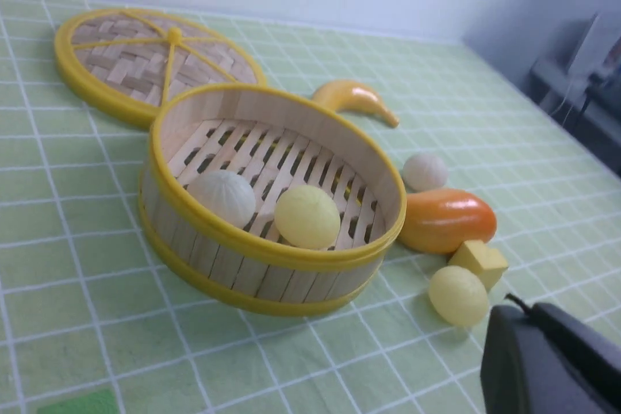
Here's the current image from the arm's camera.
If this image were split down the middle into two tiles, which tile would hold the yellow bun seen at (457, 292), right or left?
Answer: Right.
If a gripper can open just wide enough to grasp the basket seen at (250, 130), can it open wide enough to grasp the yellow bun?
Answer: Yes.
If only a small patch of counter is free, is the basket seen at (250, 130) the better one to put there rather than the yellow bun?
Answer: No.
